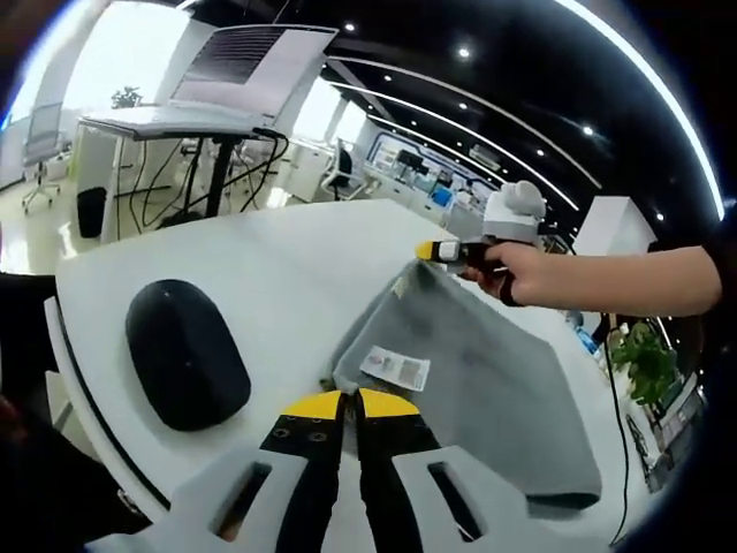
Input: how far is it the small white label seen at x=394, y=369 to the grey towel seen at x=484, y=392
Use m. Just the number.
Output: 0.115
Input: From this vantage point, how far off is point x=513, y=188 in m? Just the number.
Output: 0.226
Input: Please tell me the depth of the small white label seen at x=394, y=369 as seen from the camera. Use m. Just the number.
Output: 0.167
